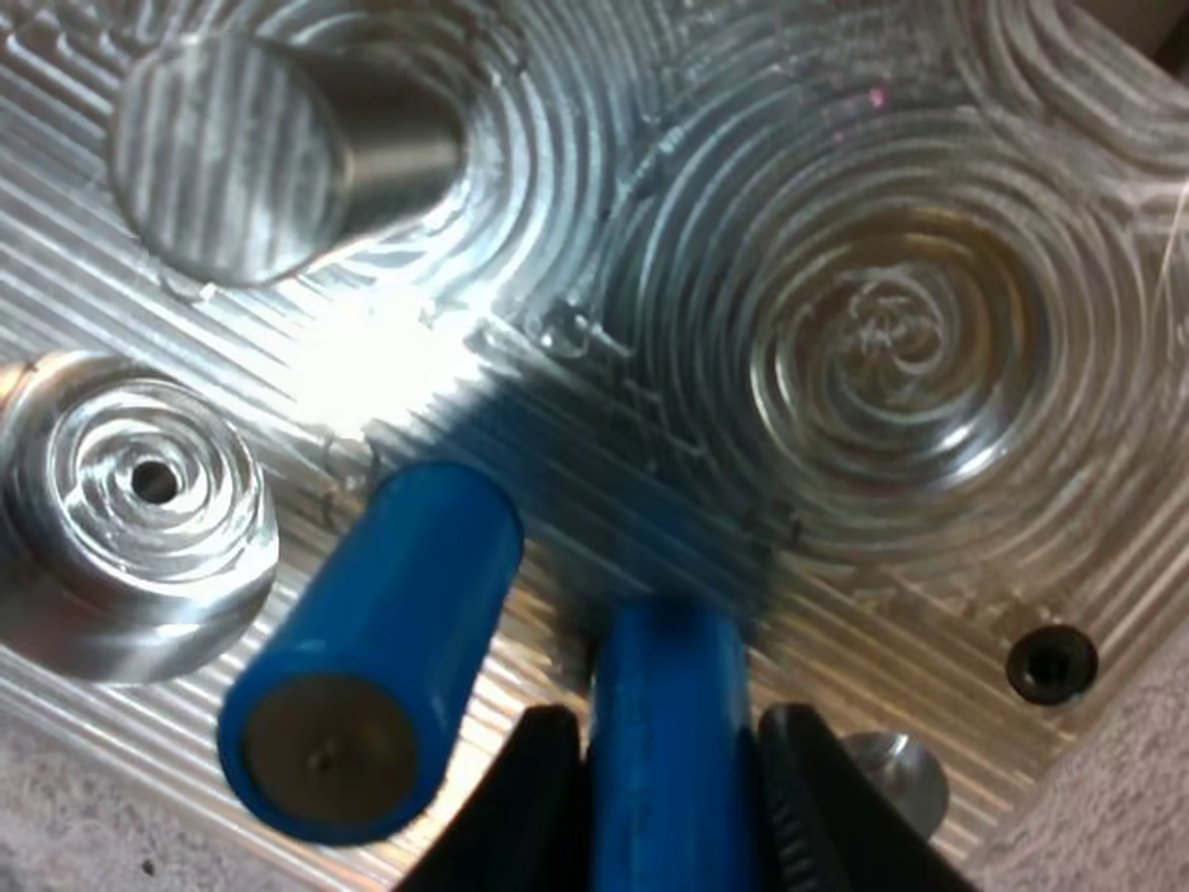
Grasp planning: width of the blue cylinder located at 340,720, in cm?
Approximately 1.7 centimetres.
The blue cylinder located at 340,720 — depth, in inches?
Approximately 3.4 inches.
